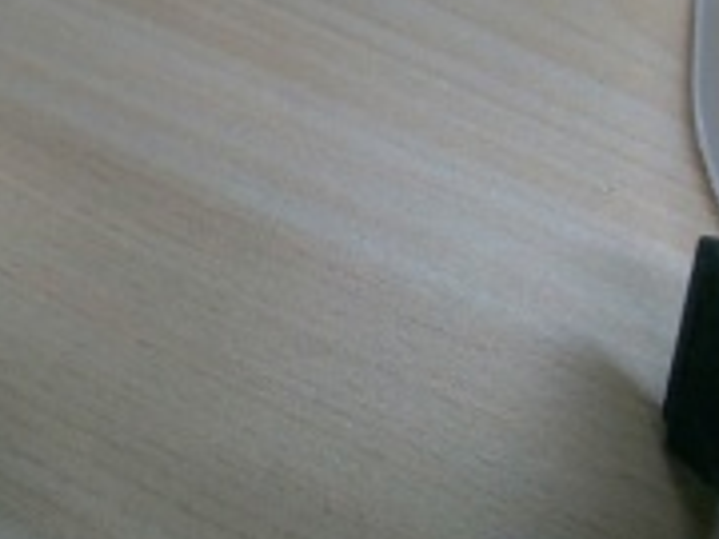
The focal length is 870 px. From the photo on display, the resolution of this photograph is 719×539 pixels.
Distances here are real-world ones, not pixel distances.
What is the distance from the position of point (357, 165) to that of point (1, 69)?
4.9 centimetres

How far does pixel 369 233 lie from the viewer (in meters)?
0.109

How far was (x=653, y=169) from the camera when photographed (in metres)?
0.121

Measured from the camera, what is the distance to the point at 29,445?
9.1 cm

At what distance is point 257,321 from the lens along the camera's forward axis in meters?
0.102

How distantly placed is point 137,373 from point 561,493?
4.8cm

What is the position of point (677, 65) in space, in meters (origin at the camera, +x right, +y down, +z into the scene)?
(0.042, -0.028, 0.128)

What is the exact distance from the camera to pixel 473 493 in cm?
10.0

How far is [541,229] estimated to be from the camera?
11.4 cm

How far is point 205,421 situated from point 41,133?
43mm

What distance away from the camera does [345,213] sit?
0.360ft

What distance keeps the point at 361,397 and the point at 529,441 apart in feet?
0.061

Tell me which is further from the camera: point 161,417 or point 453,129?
point 453,129

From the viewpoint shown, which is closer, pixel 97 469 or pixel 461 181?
pixel 97 469

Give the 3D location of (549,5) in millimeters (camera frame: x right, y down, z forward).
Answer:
(26, -38, 129)

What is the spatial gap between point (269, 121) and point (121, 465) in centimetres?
4.8

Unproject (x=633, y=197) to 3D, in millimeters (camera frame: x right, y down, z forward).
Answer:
(33, -9, 119)

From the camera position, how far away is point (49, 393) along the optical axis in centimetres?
9.4

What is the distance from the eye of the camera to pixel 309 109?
0.115 meters

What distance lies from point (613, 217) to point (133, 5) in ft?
0.226

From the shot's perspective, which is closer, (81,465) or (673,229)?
(81,465)
